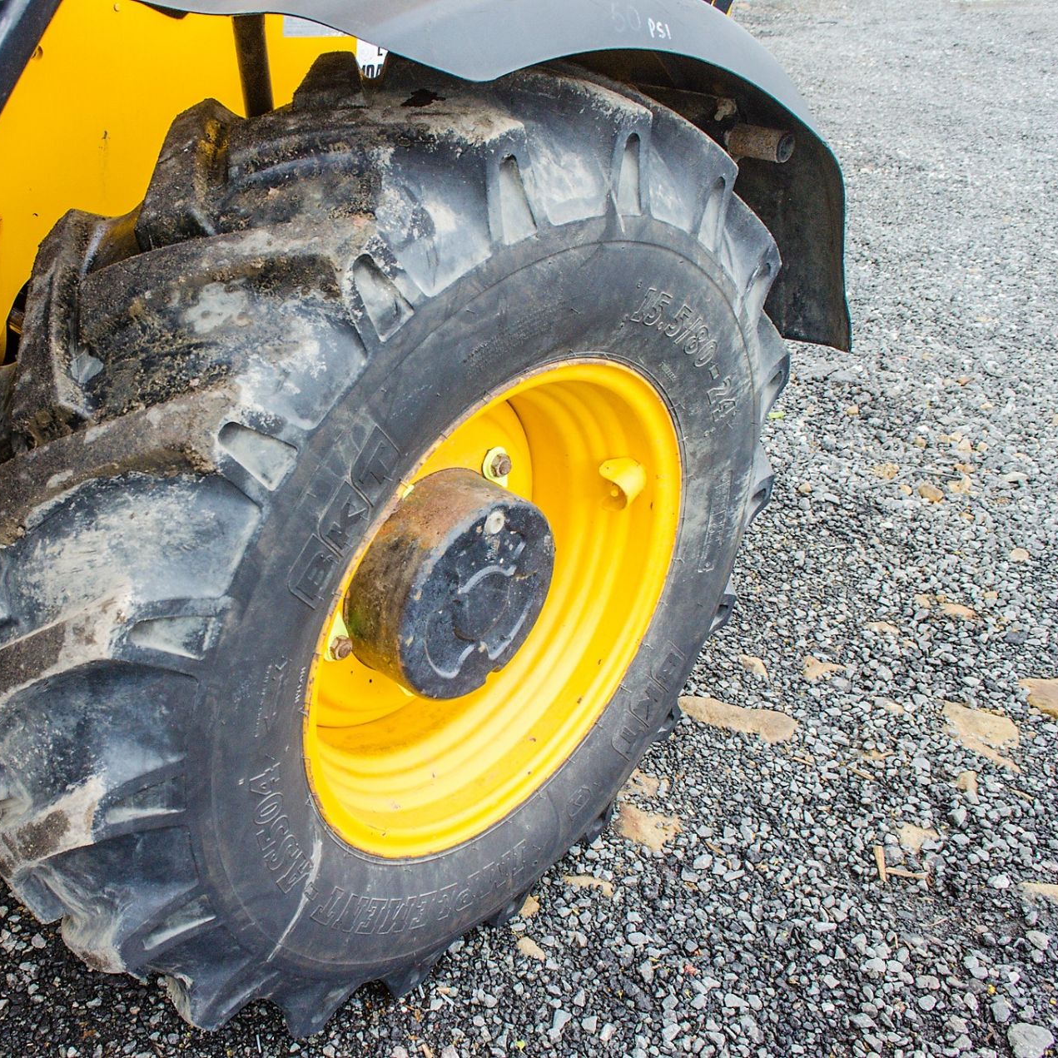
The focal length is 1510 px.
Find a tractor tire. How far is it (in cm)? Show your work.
Position in the image: (274, 494)
Edges: (58, 918), (602, 79)
Span in the image = √((602 - 58)² + (918 - 79)²) = 1000 px
Real span ≈ 86.9 cm
Depth = focal length · real span / span in the image = 1510 · 86.9 / 1000 = 131.2 cm
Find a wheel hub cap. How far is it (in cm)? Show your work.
Position in the image: (450, 583)
Edges: (394, 679), (508, 491)
Span in the image = √((508 - 394)² + (679 - 491)²) = 220 px
Real span ≈ 21.7 cm
Depth = focal length · real span / span in the image = 1510 · 21.7 / 220 = 148.9 cm
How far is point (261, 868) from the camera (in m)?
1.386
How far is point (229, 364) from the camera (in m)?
1.227
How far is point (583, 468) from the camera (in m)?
1.694
